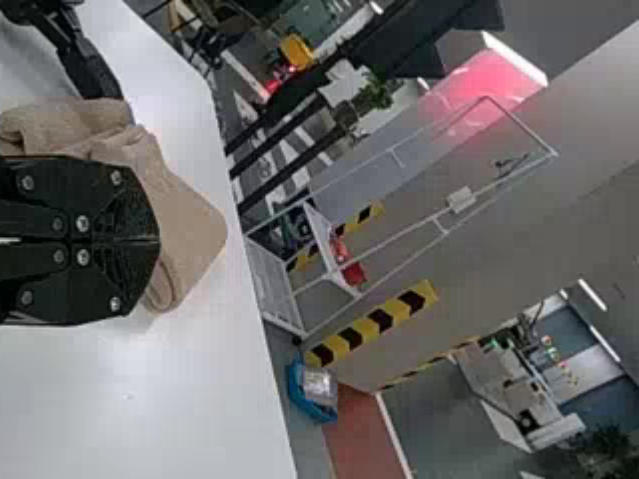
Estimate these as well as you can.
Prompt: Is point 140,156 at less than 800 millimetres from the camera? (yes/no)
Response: Yes.

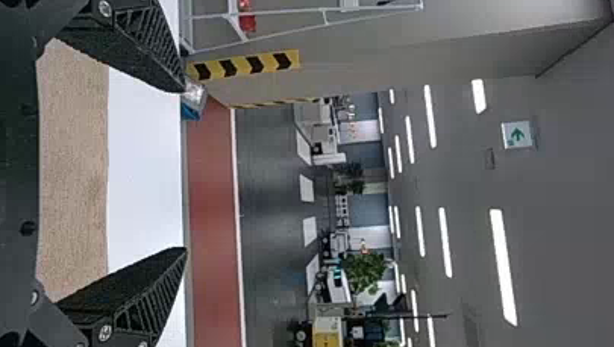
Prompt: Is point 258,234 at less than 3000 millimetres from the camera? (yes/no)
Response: No.

